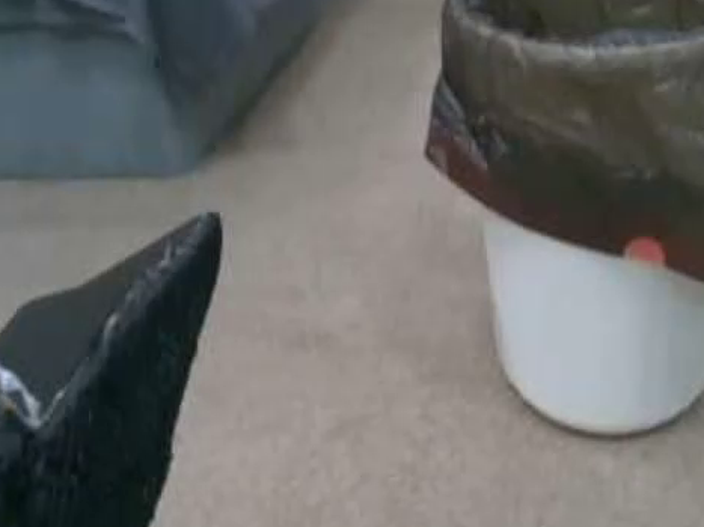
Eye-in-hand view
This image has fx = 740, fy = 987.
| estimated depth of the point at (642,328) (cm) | 52.0 |
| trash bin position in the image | (611,160) |
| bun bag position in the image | Not visible. |
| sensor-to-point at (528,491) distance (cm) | 55.1 |
